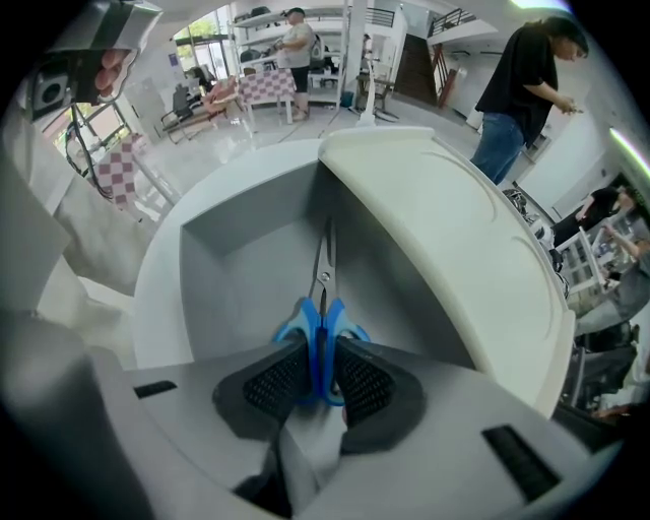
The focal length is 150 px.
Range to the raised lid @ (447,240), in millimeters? 66 mm.
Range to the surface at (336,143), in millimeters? 89 mm.
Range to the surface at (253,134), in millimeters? 1508 mm.
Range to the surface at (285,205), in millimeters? 126 mm.
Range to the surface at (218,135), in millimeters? 1648 mm.
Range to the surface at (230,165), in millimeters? 209 mm.
